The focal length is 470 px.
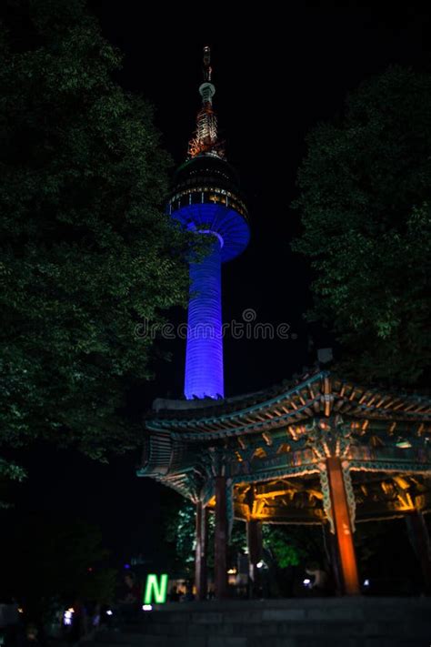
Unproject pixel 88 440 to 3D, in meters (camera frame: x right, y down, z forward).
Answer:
(-4.22, 3.90, 15.57)

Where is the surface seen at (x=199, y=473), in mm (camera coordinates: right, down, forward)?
(-541, 5097, 15906)

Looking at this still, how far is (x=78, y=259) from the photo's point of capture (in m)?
11.3

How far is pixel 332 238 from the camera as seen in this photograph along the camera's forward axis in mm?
13445

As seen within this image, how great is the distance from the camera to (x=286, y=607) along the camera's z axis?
436 inches

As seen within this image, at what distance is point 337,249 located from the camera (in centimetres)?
1330

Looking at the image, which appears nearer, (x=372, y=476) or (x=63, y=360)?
(x=63, y=360)

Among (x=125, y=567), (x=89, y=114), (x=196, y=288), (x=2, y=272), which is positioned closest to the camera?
(x=2, y=272)

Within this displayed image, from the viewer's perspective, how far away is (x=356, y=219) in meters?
13.3

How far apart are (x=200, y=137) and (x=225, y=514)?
49.6 metres

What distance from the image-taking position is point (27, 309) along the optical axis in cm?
1044

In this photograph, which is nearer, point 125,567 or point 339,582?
point 339,582

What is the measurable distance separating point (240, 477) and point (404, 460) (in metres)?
4.92

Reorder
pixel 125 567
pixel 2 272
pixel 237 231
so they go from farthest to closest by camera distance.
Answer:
pixel 237 231, pixel 125 567, pixel 2 272

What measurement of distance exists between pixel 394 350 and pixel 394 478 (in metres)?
6.30

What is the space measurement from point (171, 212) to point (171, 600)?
40.3m

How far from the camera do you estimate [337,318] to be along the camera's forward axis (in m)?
13.8

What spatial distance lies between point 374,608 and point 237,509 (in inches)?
320

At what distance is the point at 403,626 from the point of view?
31.7ft

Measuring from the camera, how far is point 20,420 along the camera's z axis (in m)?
12.6

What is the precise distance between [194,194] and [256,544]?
127 feet

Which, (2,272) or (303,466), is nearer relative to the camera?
(2,272)

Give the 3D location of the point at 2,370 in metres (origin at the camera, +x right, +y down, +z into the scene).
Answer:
(-4.87, 1.08, 10.70)
